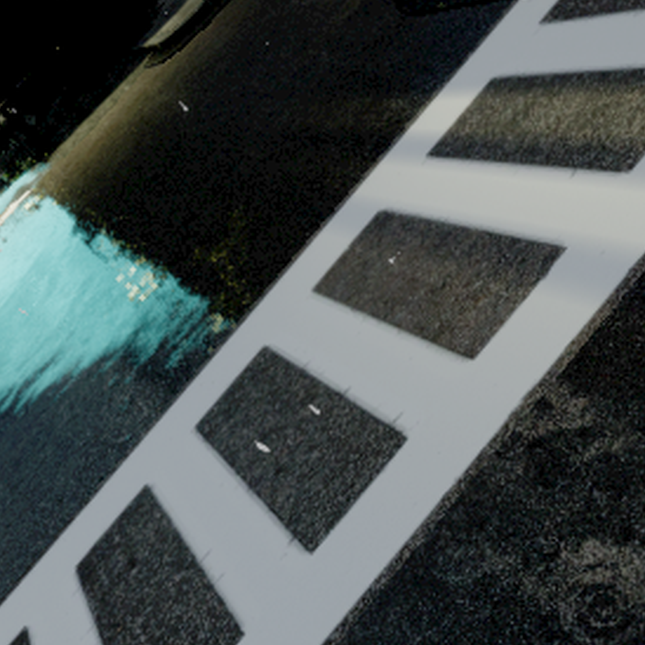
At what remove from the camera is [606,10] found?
5.85 meters

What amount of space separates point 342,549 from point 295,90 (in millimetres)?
6432

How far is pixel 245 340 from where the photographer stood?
19.9ft

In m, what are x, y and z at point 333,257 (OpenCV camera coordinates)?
(0.04, -0.51, 6.04)

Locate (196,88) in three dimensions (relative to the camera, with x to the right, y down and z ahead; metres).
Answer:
(-2.15, -3.86, 12.28)

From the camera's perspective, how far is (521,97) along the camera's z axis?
581cm

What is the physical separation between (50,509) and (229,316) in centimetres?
231

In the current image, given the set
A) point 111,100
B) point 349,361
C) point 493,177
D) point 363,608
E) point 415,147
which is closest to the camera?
point 363,608

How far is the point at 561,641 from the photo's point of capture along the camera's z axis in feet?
10.1

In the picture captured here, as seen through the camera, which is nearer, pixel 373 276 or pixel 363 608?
pixel 363 608

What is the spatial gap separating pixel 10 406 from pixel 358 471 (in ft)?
18.9

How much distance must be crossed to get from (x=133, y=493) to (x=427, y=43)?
5.03 m

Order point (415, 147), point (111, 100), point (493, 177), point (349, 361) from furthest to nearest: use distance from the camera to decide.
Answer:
1. point (111, 100)
2. point (415, 147)
3. point (493, 177)
4. point (349, 361)

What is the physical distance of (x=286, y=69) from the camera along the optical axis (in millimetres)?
9828

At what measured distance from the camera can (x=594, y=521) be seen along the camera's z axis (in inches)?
131

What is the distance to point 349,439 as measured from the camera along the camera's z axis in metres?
4.57

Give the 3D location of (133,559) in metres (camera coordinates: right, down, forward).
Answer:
(-1.35, 1.66, 5.12)

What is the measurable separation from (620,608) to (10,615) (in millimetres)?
4584

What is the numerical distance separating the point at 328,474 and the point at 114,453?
254 centimetres

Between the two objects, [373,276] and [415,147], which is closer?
[373,276]

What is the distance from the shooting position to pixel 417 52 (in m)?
7.50

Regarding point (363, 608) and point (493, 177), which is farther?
point (493, 177)

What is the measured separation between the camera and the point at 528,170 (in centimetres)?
519
